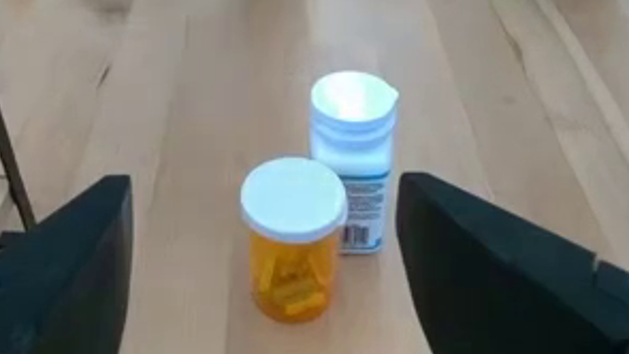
**Not the length, the width: how wide is the white cap at (295, 195) in centimeters? Number only.**
4.4

**Depth reading at the white bottle at (355, 158) in centimeters? Number only.**
31.5

